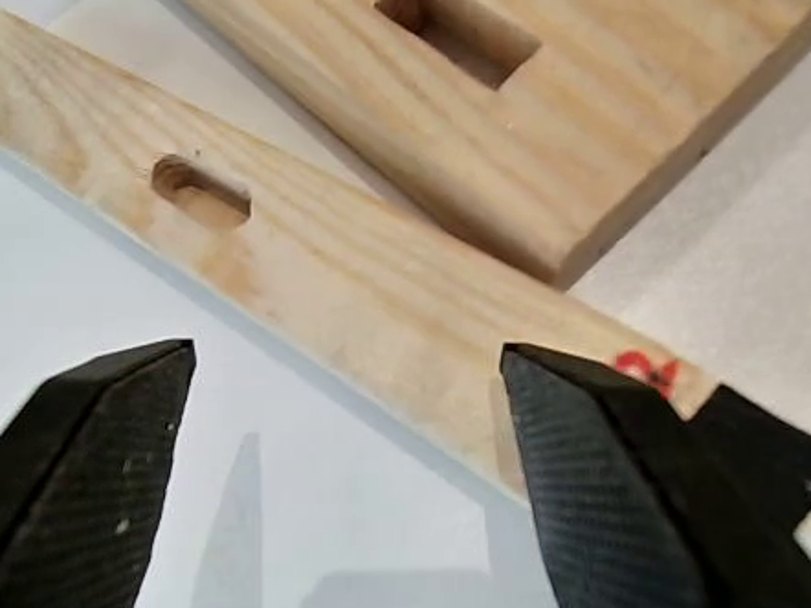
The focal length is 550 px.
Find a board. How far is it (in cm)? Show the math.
Position in the image: (395, 304)
Endpoints: (273, 330), (348, 187)
Size in pixels = √((348 - 273)² + (330 - 187)²) = 161 px
Actual size ≈ 3.5 cm
Depth = focal length × actual size / size in pixels = 550 × 3.5 / 161 = 12.0 cm
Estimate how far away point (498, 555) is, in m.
0.113
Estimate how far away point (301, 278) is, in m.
0.120
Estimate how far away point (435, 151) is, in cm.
11.8
